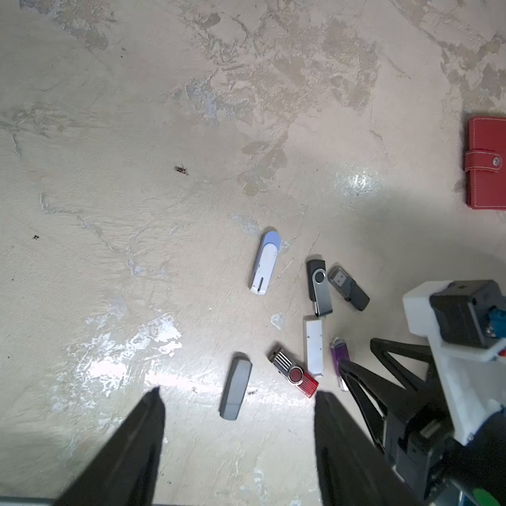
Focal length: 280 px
**Question:** What about the small grey flash drive at (242, 366), within 11 in of the jaw tips?
**Answer:** yes

**Question:** Forward gap along the gripper's pointing direction between gripper tips and the whitish usb flash drive at (270, 246)? Report lengths in inches. Just the number.
**Answer:** 7

**Question:** What lateral correction lines the TCP up with the whitish usb flash drive at (270, 246)? Report lengths in inches.
**Answer:** right by 1

